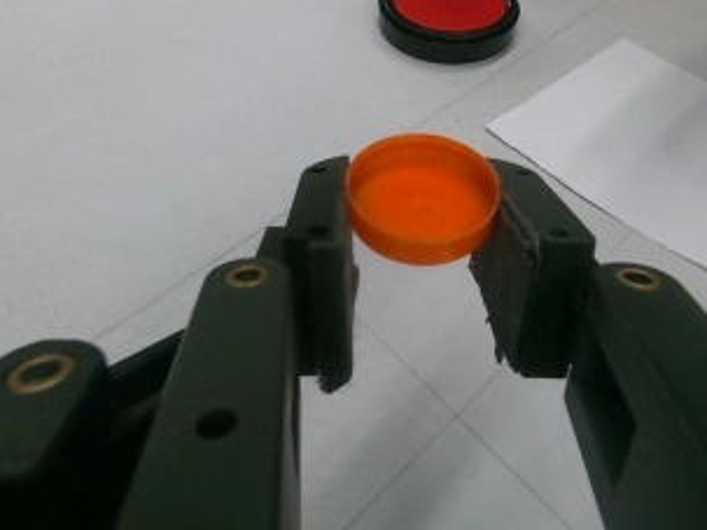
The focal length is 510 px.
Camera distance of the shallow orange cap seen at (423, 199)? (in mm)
85

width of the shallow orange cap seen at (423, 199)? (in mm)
25

